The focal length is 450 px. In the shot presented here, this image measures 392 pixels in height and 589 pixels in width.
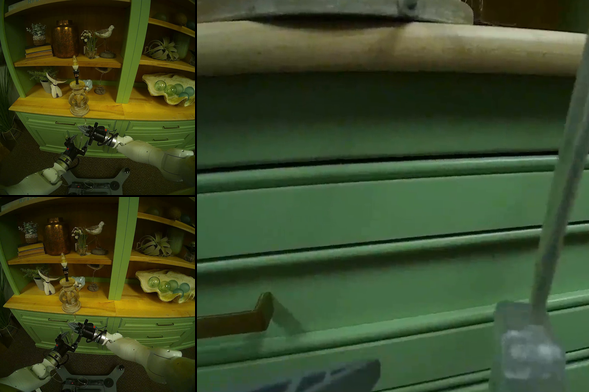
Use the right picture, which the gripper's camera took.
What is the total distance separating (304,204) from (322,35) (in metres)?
0.08

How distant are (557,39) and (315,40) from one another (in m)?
0.10

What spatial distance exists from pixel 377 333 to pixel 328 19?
152mm

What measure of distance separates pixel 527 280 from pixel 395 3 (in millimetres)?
158

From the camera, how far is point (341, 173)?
220 mm

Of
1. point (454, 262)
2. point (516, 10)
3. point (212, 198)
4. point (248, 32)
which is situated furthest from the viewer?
point (516, 10)

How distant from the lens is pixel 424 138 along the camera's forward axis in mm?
219

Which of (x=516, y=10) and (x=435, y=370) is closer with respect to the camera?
(x=435, y=370)

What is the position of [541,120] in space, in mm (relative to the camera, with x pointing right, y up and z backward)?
(73, 41, -223)

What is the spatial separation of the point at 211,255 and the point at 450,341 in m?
0.13

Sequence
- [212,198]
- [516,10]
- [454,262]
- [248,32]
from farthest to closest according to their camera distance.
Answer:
[516,10]
[454,262]
[212,198]
[248,32]

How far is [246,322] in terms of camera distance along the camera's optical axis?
0.718 feet

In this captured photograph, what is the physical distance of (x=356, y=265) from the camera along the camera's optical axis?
23.4 centimetres

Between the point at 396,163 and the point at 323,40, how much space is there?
0.213 feet

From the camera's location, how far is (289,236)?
0.733ft

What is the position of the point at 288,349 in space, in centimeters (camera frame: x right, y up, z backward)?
(-5.5, -7.7, -23.7)

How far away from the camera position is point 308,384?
9.3 cm

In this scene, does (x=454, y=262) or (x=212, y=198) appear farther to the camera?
(x=454, y=262)

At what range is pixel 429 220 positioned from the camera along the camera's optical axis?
0.752ft

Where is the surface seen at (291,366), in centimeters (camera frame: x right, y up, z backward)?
(-5.4, -8.7, -23.7)

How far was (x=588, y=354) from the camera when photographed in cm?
26.1

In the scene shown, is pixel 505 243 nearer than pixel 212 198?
No

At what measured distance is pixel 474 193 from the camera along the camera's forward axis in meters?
0.23
